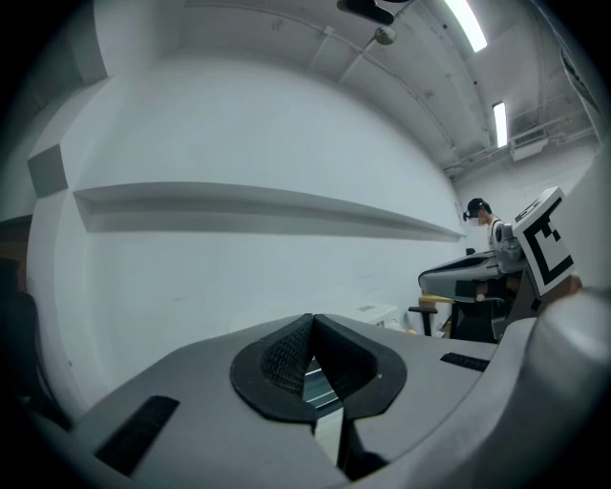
Q: So how far away from us is the point at 386,312 in this picture?
(A) 0.313 m
(B) 0.547 m
A: (A)
Q: What's the length of the vector from the point at 420,310 to the point at 233,160?
(A) 1.580 m
(B) 0.722 m
A: (A)
Q: Could you estimate how much farther the point at 420,310 is from the camera than the point at 297,218?
(A) 0.199 m
(B) 0.094 m
A: (A)
Q: Can you tell how far the point at 190,180 is from the camera?
(A) 1.716 m
(B) 0.415 m
(C) 1.069 m
(D) 0.666 m
A: (B)
Q: Let me know the depth of the point at 367,191.
(A) 0.546 m
(B) 1.819 m
(C) 0.816 m
(D) 1.218 m
A: (C)
Q: distance from the point at 367,191 to the point at 297,218?
(A) 0.457 m
(B) 0.280 m
A: (A)
Q: How far from the camera would you say the point at 233,160 is?
(A) 1.624 m
(B) 0.898 m
(C) 0.496 m
A: (C)
